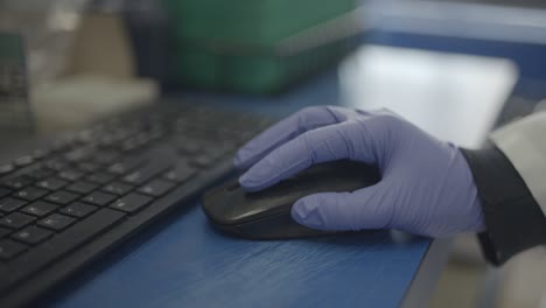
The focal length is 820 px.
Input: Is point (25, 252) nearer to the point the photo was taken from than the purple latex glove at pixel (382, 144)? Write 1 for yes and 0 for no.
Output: 1
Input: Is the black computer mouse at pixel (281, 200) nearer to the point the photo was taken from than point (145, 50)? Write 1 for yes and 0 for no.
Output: 1
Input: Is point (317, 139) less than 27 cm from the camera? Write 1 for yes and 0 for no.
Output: 0
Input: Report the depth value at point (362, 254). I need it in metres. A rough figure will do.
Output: ~0.48 m
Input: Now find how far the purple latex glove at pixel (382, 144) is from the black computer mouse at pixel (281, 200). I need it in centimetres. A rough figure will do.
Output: ~7 cm
